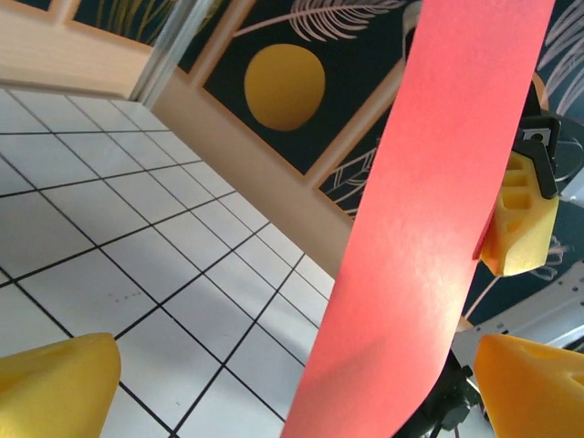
| the spot at (16, 52) depth value | 21.3 inches. |
| measured distance the spot at (221, 276) to the spot at (50, 39) | 18.5 inches. |
| camera depth of the spot at (280, 314) | 21.7 inches. |
| the spot at (221, 276) to the spot at (112, 341) depth separation | 17.1 inches. |
